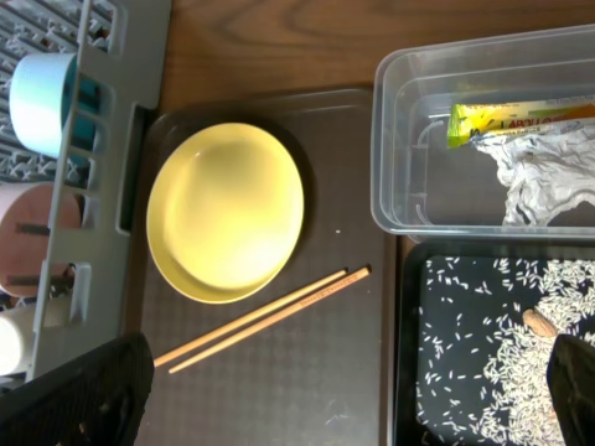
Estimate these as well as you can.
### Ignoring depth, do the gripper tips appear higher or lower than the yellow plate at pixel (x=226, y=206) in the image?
Lower

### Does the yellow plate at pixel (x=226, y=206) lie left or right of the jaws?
Left

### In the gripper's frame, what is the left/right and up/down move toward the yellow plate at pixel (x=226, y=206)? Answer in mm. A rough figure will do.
Left by 127 millimeters; down by 91 millimeters

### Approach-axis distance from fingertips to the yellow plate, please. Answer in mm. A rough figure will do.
Approx. 321 millimeters

